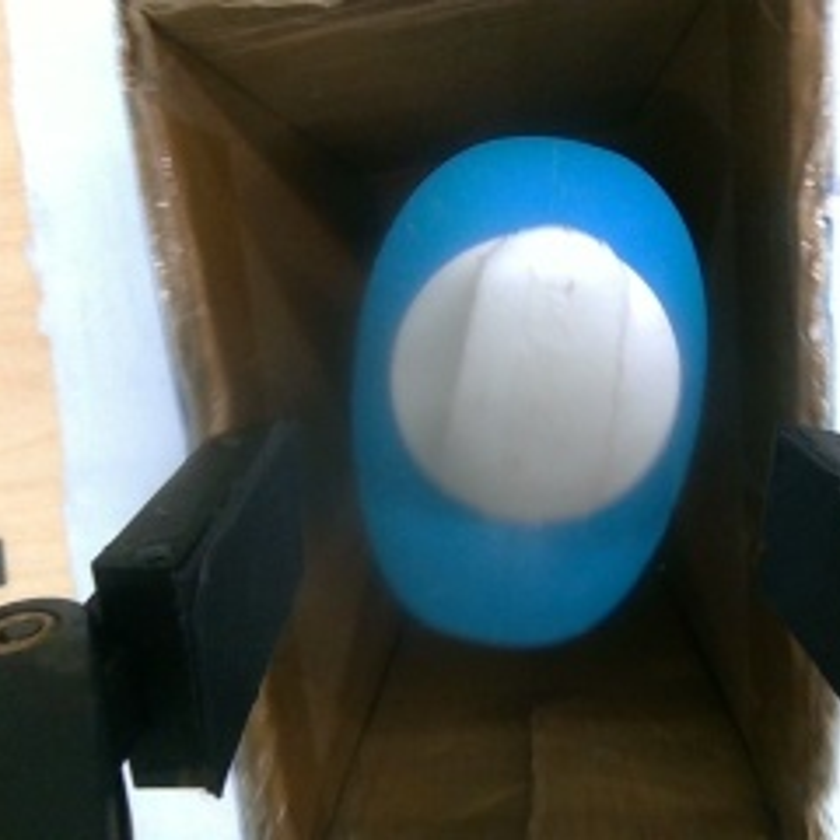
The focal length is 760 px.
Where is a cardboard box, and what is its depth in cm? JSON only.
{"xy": [649, 729], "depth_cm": 16.1}
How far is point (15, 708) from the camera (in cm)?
5.7
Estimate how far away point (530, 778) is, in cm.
15.4
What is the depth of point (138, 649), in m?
0.068
